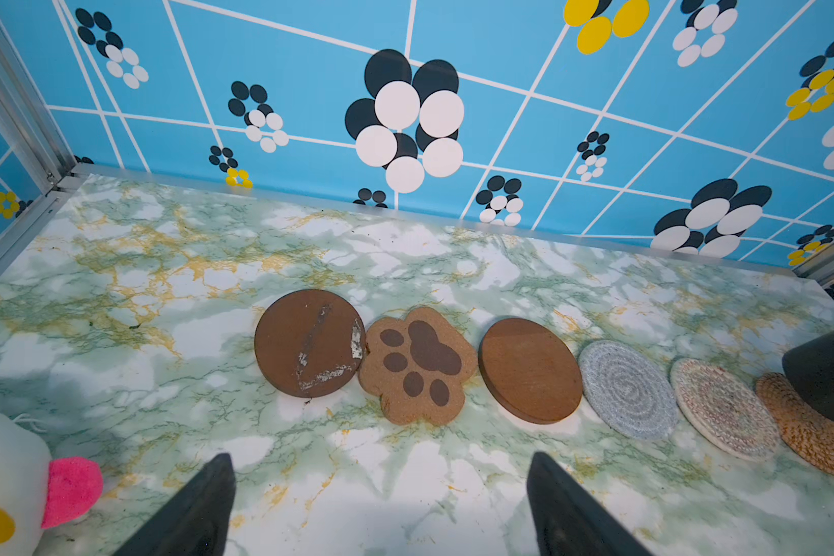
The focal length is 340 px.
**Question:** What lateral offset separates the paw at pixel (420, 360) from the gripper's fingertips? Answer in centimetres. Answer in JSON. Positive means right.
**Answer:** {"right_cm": 4.9}

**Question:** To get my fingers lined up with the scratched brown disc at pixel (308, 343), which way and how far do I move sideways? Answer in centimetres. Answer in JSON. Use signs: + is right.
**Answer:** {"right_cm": -6.6}

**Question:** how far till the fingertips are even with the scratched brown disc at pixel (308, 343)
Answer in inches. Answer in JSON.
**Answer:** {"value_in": 8.7}

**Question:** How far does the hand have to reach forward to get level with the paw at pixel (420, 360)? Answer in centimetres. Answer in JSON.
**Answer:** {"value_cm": 22.1}

